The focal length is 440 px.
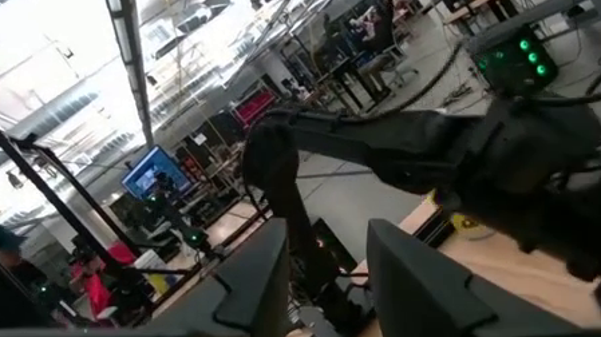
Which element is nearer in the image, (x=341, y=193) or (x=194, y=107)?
(x=341, y=193)

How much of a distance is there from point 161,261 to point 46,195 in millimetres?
601

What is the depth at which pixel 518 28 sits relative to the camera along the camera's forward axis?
10.704 feet

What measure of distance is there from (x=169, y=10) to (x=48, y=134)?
1944 millimetres

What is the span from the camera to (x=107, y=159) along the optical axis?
16.177 ft

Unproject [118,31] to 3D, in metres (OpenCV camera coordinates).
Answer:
(-1.341, -1.011, 3.145)

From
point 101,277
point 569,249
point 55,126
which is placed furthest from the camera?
point 55,126

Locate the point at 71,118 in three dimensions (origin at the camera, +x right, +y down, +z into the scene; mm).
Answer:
(-2572, -565, 4795)

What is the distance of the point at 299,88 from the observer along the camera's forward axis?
17.752ft

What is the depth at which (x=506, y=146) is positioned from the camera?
339mm

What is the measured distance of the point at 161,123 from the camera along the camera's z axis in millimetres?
5159

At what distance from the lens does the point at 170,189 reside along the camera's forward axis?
3375 millimetres

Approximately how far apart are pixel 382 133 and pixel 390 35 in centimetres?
519.4

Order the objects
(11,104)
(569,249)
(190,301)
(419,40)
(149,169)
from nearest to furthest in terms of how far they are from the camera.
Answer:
(190,301)
(569,249)
(149,169)
(11,104)
(419,40)

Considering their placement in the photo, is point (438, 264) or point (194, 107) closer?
point (438, 264)

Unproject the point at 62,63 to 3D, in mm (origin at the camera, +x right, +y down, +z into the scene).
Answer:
(-2425, -1069, 4328)

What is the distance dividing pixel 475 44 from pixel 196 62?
10.402 ft

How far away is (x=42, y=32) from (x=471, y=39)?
3702 mm

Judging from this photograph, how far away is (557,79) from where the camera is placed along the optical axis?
3241 mm

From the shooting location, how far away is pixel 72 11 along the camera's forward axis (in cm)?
364.7

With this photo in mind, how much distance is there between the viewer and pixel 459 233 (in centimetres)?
77.4

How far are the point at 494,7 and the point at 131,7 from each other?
2897 millimetres

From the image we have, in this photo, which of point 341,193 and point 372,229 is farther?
point 341,193
